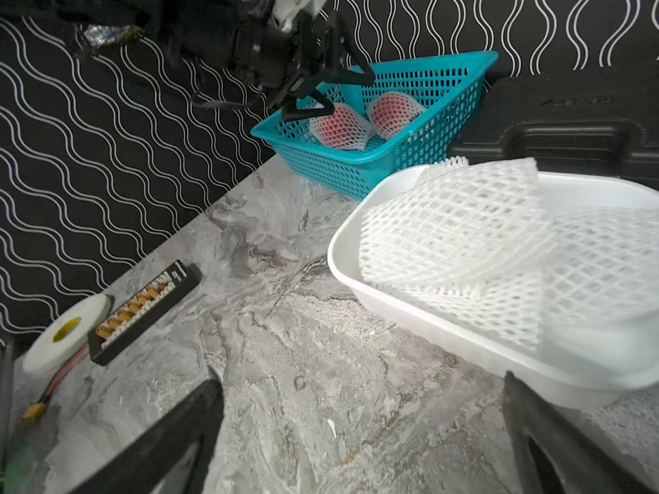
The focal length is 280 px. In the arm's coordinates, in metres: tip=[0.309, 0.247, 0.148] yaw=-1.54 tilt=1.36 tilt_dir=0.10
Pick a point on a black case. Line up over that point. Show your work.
Black case: at (653, 124)
Spot straight below the gripper: below the picture
Offset right in the picture ≈ 0.237 m
Offset up in the picture ≈ 0.203 m
Picture right, in the arm's axes = (cos(yaw), sin(yaw)) = (cos(-1.54), sin(-1.54)) = (0.031, -1.000)
Picture up, in the arm's axes = (-sin(yaw), cos(yaw)) = (1.000, 0.031)
Move = offset right × picture right + offset up × picture up = 0.237 × (0.031, -1.000) + 0.203 × (1.000, 0.031) = (0.210, -0.231) m
New position = tip + move = (0.309, 0.247) + (0.210, -0.231) = (0.519, 0.016) m
Length of the move = √(0.210² + (-0.231)²) = 0.312 m
Already lined up (within 0.02 m)? 0.312 ≥ 0.02, so no
